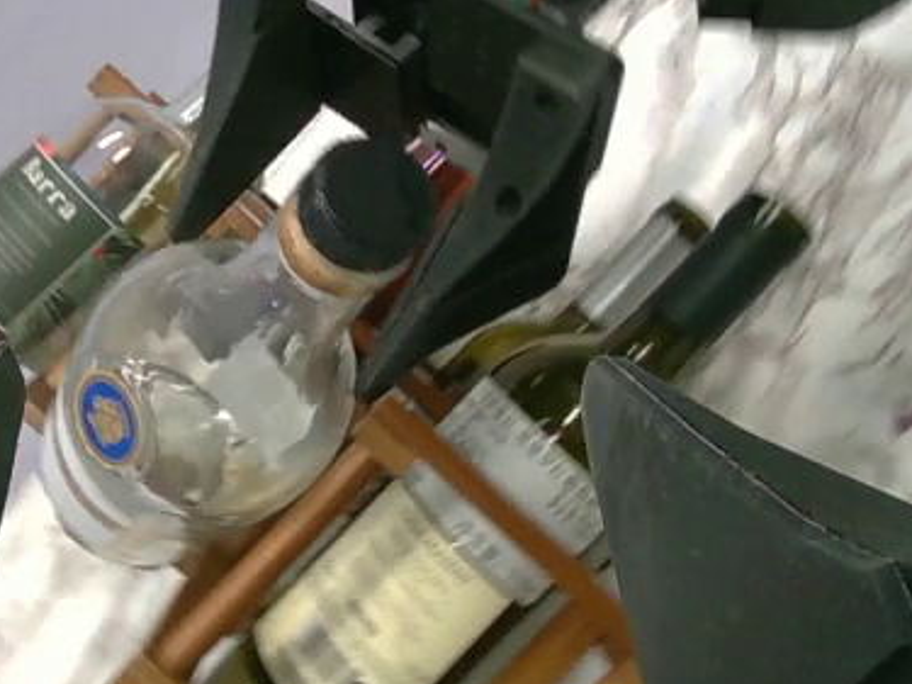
Is the wine rack seen at (229, 578) closer to the image's right edge than to its left edge?
no
Is the wine rack seen at (229, 578) farther from the left or right edge of the photo?
right
